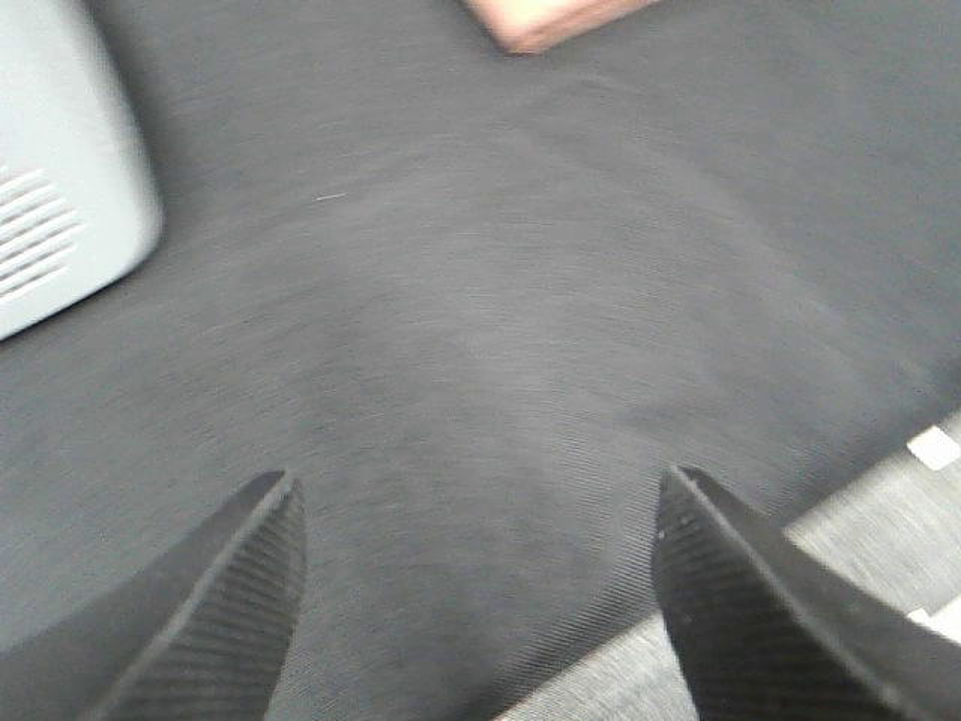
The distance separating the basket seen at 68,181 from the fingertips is 30.8 centimetres.
